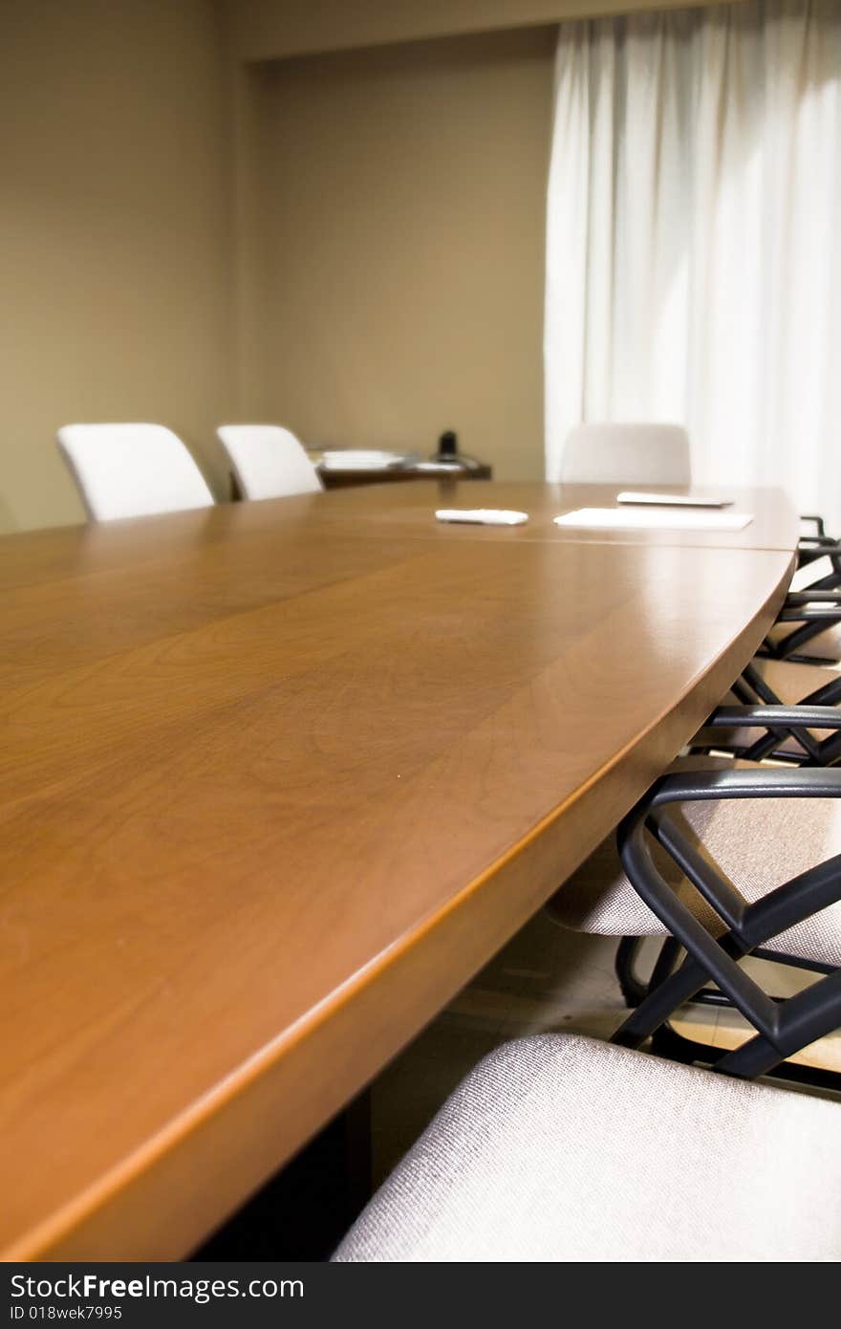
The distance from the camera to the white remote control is 2.76 metres.
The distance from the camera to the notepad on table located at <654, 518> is 2.84 metres.
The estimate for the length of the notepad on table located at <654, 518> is 0.31 metres.
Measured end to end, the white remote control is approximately 0.14 metres.
